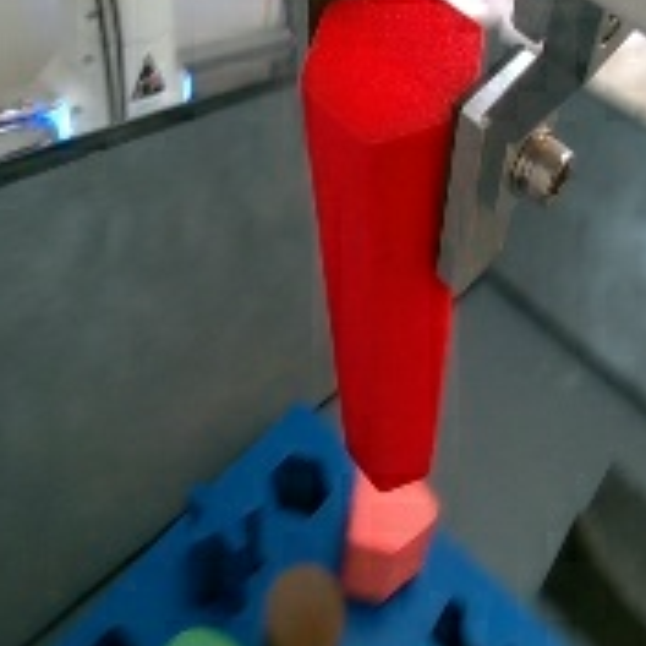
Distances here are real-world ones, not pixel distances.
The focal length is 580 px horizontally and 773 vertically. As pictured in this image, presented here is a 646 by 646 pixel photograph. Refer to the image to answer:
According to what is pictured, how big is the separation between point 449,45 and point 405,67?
0.012 meters

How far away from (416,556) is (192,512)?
0.135 m

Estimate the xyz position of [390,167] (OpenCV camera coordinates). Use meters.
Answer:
(0.014, -0.024, 0.118)

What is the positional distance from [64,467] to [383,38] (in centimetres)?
34.3

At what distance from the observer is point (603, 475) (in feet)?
1.666

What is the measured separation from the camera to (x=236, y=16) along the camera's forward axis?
107.1 centimetres

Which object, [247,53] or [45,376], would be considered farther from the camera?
[247,53]

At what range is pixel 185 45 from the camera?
1.031 meters

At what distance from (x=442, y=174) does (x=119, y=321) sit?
1.111ft

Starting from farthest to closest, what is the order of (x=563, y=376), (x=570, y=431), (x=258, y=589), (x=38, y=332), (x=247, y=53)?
(x=247, y=53) → (x=563, y=376) → (x=570, y=431) → (x=38, y=332) → (x=258, y=589)

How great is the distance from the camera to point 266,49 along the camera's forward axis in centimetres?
111.7

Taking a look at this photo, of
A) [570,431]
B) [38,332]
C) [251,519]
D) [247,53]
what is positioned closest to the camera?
[251,519]

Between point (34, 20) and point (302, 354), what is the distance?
0.626 m

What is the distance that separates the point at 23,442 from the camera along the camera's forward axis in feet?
1.237

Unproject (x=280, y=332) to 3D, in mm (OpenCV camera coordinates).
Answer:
(-35, 6, 492)

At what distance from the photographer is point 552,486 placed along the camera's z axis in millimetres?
494

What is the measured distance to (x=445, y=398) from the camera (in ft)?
1.782

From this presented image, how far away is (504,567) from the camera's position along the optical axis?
0.444 m

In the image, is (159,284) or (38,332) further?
(159,284)

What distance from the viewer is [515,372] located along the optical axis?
0.575 meters

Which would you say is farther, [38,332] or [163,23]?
[163,23]

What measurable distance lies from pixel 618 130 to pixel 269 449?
1.558 ft

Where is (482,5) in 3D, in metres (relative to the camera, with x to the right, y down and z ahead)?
(0.229, -0.342, 0.800)
